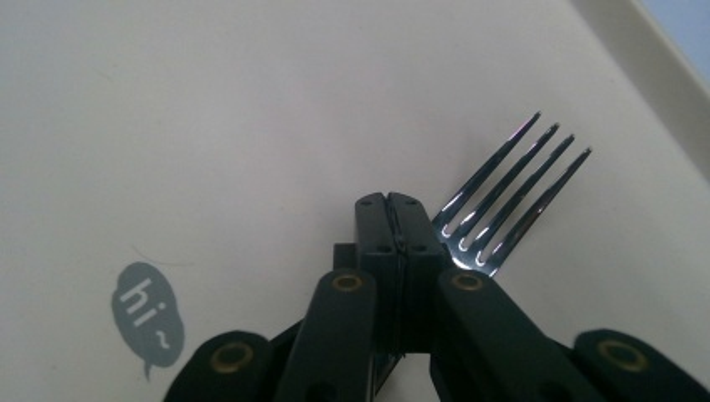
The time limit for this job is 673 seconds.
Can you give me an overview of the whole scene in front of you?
My black gripper reaches in from the bottom of the view, with its jaws together over a metal fork whose tines point to the upper right. The surface beneath is off-white, with a grey speech bubble reading "hi~" at the lower left. A raised edge runs across the upper right corner, with a bluish area beyond it.

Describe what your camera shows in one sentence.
A dark gripper is over a shiny metal fork on a pale surface with a grey speech-bubble mark on it.

Estimate depth: the fork seen at (514, 198). In mm, please. Number only.
117

Estimate the distance from the camera to point (531, 168). In mm, please. Number only.
120

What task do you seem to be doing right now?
I seem to be picking up or putting down a piece of cutlery on a pale surface.

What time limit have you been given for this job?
673 seconds

how far between the fork seen at (514, 198) and point (461, 144)
In mm, please. Number only.
25

